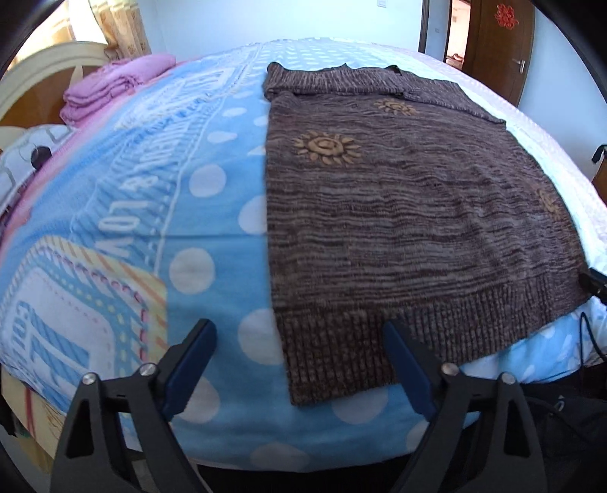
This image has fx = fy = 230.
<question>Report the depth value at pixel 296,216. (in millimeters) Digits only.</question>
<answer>138</answer>
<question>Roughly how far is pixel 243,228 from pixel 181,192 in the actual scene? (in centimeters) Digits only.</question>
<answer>7</answer>
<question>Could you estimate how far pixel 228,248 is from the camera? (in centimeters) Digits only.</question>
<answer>13</answer>
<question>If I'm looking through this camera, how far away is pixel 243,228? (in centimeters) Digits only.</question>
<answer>14</answer>
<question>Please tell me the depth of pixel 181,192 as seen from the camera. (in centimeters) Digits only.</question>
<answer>16</answer>
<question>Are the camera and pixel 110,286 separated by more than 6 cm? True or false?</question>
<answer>true</answer>
